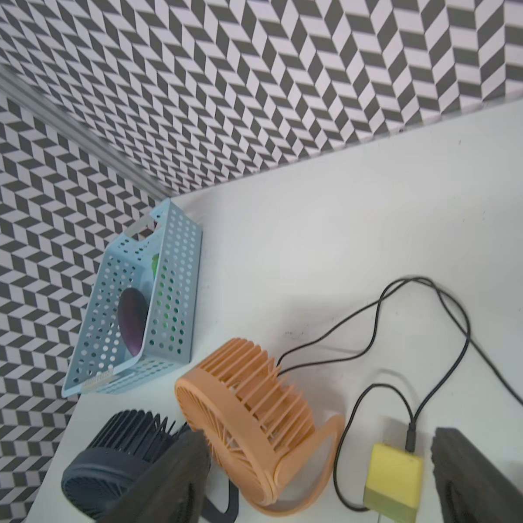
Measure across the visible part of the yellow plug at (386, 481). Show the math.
True size ≈ 3.9 cm
Edges: (367, 478), (420, 488)
Apparent size = √((420 − 367)² + (488 − 478)²) = 54 px
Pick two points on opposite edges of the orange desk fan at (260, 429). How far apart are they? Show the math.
True size ≈ 9.3 cm
Edges: (218, 463), (303, 396)
Apparent size = √((303 − 218)² + (463 − 396)²) = 108 px
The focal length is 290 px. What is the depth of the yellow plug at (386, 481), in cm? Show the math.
Depth = focal length × true size / apparent size = 290 × 3.9 / 54 = 20.9 cm
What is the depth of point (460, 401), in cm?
24.6
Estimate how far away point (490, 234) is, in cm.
28.7
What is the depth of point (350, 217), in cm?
38.9
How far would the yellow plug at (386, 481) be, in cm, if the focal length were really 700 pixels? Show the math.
Depth = focal length × true size / apparent size = 700 × 3.9 / 54 = 50.6 cm
